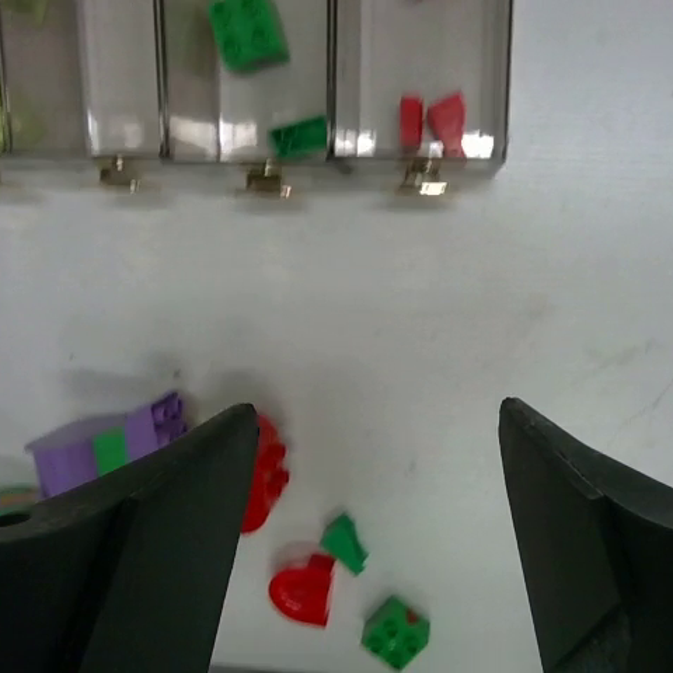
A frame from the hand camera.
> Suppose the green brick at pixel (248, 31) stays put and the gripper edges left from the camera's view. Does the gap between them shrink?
yes
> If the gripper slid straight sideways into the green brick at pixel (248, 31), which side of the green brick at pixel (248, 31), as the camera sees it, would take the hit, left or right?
right
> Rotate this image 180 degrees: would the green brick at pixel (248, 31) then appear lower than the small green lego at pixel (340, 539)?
yes
